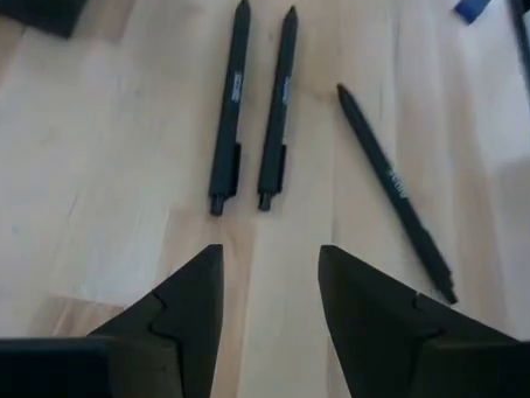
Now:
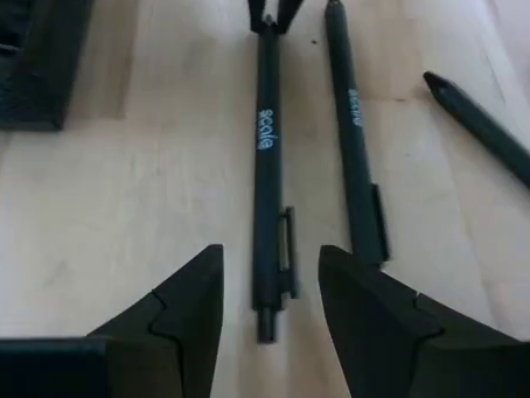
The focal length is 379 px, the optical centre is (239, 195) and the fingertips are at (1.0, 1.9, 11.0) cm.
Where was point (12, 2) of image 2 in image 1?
out of view
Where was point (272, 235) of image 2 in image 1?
[230, 156]
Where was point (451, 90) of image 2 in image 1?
[352, 101]
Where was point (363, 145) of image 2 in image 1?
[284, 119]
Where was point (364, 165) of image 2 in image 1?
[281, 132]
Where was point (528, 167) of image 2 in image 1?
[381, 162]
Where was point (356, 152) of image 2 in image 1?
[279, 122]
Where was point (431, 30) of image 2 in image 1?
[352, 58]
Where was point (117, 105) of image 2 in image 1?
[118, 30]
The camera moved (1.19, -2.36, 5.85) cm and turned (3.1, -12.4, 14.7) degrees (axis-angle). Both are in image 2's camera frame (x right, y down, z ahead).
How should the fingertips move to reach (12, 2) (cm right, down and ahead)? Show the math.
Same point in image 1: out of view, so can't triangulate
Estimated depth ≈ 15.2 cm
Right of the camera = (x - centre x) × depth / focal length = (12 - 239) × 15.2 / 379 = -9.1 cm
Down from the camera = (y - centre y) × depth / focal length = (2 - 195) × 15.2 / 379 = -7.7 cm
Offset = (right, down, depth) - fingertips = (-9.1, -7.7, 15.2) - (1.0, 1.9, 11.0) = (-10.1, -9.6, 4.2) cm
If I closed now, would that point be between the fingertips? no
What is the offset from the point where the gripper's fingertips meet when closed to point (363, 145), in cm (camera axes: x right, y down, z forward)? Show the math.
Same point in image 1: (284, 119)
Lens distortion: small
Corrected for the turn = (284, 119) rotated by (-3.1, 12.4, -14.7) degrees = (349, 117)
Shift in y = 117 - 145 = -28 px
Pixels from centre = 117 - 195 = -78 px
Depth = (focal length × move down - pixels from centre × move ahead) / shift = (379 × (-2.36) - (-78) × 5.85) / (-28) = (-894.44 - (-456.3)) / (-28) = -438.14 / (-28) = 15.6 cm
Right of the camera = (x - centre x) × depth / focal length = (363 - 239) × 15.6 / 379 = 5.1 cm
Down from the camera = (y - centre y) × depth / focal length = (145 - 195) × 15.6 / 379 = -2.1 cm
Offset = (right, down, depth) - fingertips = (5.1, -2.1, 15.6) - (1.0, 1.9, 11.0) = (4.1, -4.0, 4.6) cm
If I closed now, would that point be between the fingertips? no
